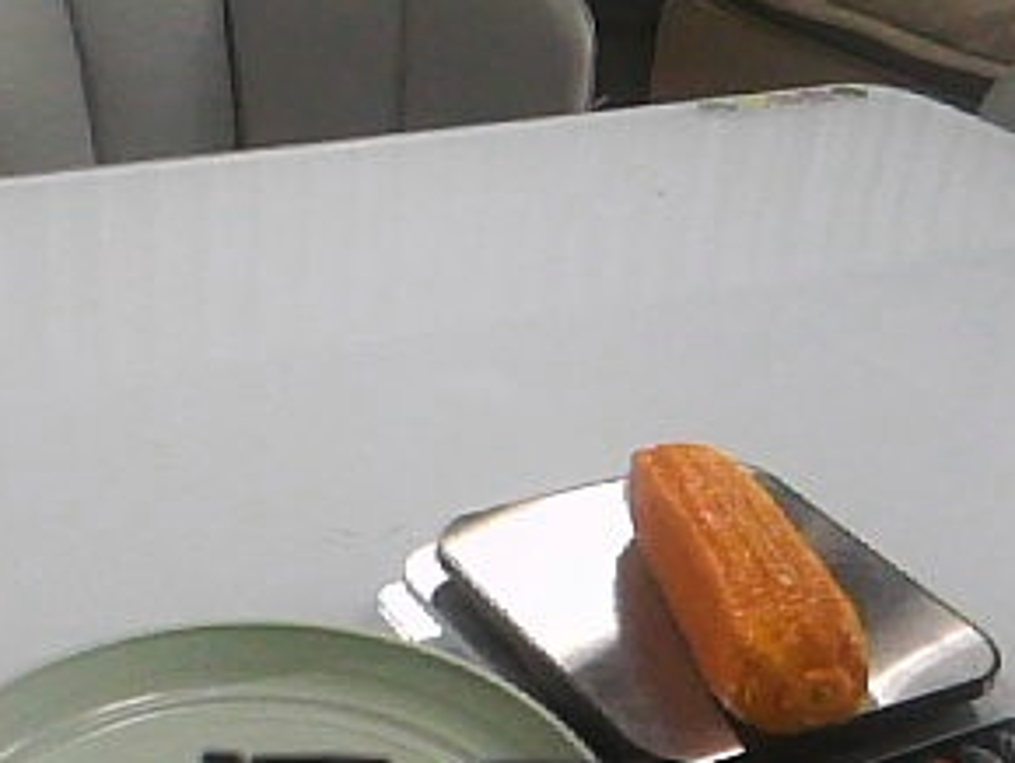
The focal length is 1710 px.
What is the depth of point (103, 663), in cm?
50.9
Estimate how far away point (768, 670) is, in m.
0.460
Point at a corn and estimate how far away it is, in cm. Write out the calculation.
Pixel: (764, 610)
Endpoints: (677, 618), (812, 550)
Apparent size = √((812 − 677)² + (618 − 550)²) = 151 px
Actual size ≈ 4.3 cm
Distance from the camera = focal length × actual size ÷ apparent size = 1710 × 4.3 ÷ 151 = 48.7 cm
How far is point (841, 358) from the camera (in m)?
0.796
